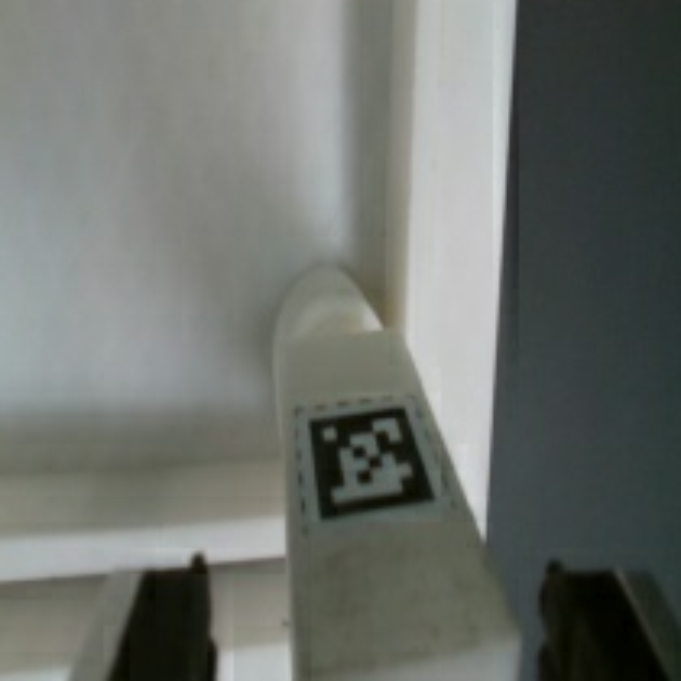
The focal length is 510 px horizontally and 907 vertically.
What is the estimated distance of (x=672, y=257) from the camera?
18.6 centimetres

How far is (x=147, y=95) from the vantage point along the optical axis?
0.145m

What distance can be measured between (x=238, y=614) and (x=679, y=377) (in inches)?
6.57

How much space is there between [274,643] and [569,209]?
0.126m

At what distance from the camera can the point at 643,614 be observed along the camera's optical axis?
75 millimetres

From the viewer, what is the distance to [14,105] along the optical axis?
0.457 feet

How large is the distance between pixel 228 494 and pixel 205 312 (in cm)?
3.2

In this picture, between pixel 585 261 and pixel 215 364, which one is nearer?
pixel 215 364

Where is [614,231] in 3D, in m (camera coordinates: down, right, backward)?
(-0.021, 0.096, -0.180)

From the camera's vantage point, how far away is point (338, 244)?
16.0 cm

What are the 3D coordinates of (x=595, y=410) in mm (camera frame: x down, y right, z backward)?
(14, 93, -188)

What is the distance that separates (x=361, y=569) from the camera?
79mm

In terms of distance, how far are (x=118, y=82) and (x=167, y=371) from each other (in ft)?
0.159

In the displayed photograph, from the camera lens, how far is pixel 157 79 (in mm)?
145

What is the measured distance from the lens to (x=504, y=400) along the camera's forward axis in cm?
18.1

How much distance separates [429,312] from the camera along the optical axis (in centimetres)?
14.0

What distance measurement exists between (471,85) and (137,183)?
0.095m

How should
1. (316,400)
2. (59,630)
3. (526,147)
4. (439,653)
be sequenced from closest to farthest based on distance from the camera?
(439,653), (316,400), (59,630), (526,147)

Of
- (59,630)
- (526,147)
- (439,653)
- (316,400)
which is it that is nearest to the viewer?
(439,653)

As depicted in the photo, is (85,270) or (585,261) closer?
(85,270)

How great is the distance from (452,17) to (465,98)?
0.012m

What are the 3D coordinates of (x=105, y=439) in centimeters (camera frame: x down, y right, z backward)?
(1.7, -7.1, -15.6)

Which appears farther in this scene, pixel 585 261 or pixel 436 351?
pixel 585 261
